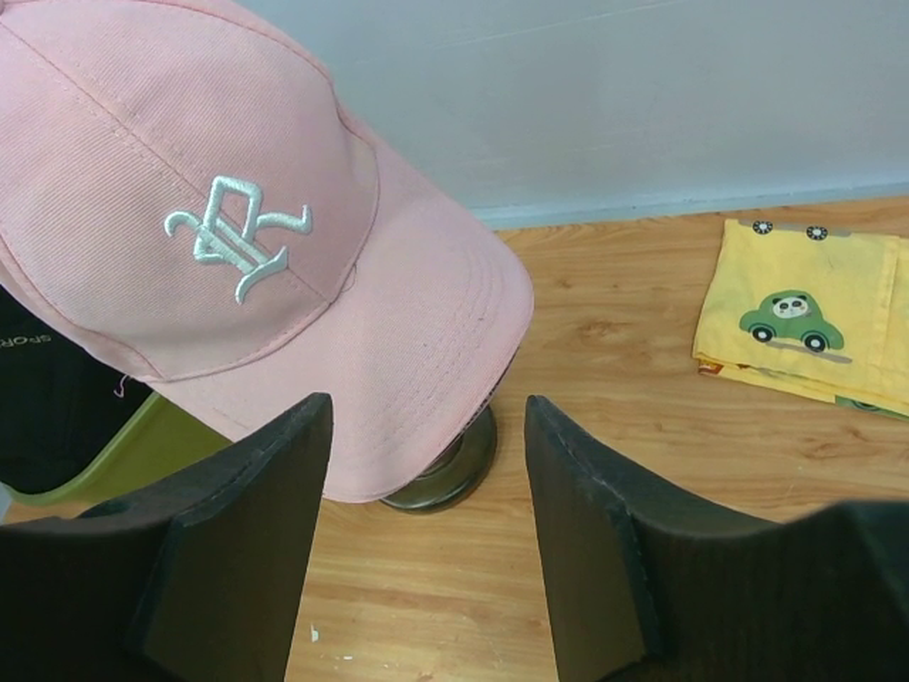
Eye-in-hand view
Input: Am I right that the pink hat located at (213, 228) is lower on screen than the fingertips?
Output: no
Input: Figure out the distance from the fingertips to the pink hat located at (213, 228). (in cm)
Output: 10.6 cm
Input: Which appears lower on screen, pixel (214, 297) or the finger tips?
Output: the finger tips
